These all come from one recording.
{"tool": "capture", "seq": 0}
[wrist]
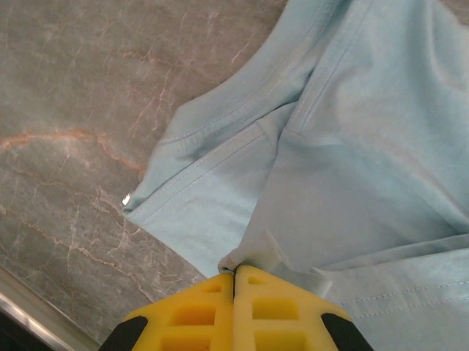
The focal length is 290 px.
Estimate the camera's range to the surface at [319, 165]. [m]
0.186 m
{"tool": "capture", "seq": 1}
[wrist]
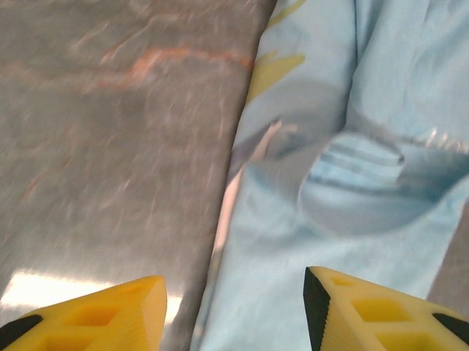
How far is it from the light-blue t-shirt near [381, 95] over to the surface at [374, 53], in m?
0.028 m
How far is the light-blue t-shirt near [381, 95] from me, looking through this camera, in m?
0.194 m
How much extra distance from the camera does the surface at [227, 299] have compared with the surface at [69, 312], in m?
0.116 m
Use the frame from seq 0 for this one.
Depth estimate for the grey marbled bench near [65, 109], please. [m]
0.186 m
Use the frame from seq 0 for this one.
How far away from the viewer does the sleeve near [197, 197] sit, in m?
0.183 m
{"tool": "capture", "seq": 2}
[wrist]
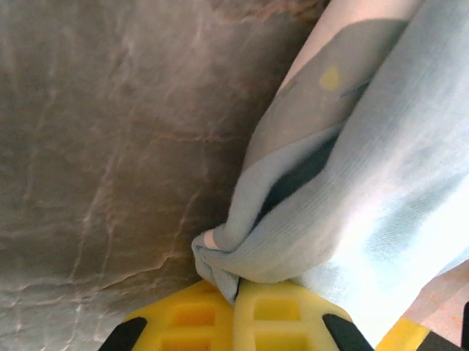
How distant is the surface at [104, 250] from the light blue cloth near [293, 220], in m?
0.042 m
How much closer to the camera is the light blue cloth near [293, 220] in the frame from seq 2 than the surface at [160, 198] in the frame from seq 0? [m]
0.121 m
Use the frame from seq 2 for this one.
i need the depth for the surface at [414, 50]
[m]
0.049 m
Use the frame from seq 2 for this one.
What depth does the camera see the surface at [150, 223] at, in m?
0.066 m
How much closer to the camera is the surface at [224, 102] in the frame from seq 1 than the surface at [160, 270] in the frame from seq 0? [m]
0.036 m
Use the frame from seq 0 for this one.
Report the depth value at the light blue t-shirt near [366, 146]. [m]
0.180 m
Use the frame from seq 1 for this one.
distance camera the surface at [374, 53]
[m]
0.181 m
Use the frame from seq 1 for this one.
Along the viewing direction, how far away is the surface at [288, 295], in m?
0.195 m
